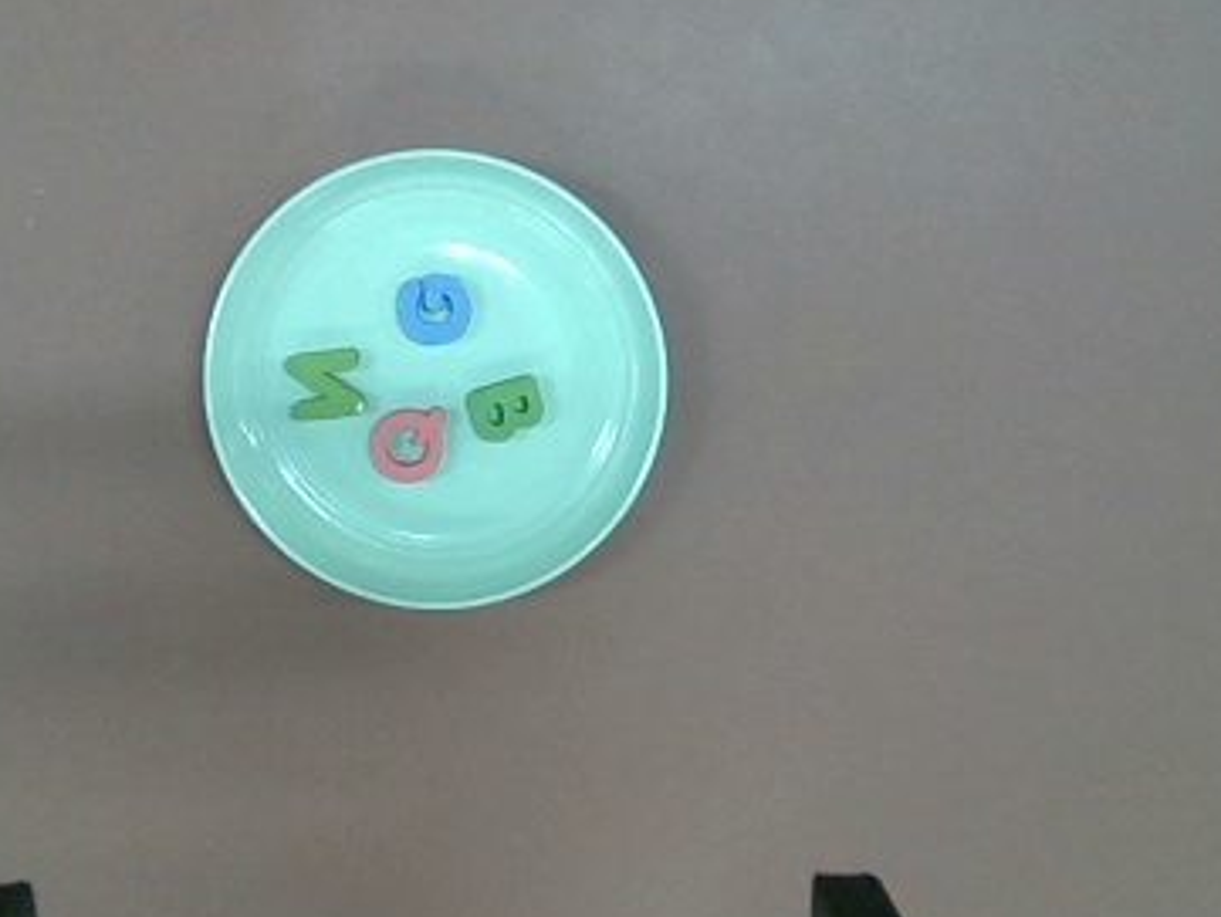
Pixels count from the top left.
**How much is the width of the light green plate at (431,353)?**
The light green plate at (431,353) measures 7.8 in across.

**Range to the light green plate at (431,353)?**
The light green plate at (431,353) is at a depth of 22.9 in.

